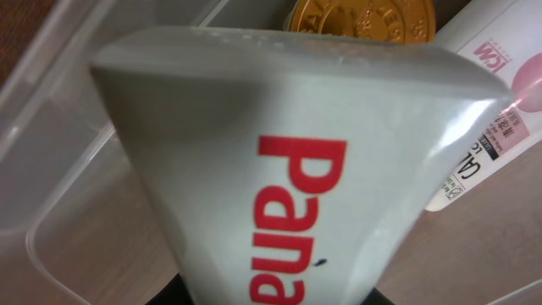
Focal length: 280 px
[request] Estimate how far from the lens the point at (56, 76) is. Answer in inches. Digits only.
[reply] 6
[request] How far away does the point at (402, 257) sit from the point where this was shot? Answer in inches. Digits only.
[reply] 7
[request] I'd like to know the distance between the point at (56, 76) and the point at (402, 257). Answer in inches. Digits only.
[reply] 9
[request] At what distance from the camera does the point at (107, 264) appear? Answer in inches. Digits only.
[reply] 7
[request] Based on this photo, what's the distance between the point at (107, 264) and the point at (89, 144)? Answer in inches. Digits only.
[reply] 3
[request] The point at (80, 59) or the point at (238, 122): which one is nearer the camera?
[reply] point at (238, 122)
